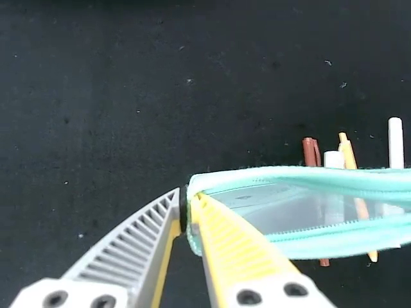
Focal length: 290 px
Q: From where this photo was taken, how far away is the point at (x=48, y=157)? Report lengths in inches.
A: 12.8 inches
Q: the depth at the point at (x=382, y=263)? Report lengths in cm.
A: 31.9 centimeters
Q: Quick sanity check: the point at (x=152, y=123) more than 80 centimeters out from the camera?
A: no
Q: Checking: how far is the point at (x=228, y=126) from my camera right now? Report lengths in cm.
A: 34.5 centimeters
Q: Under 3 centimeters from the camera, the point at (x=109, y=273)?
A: no
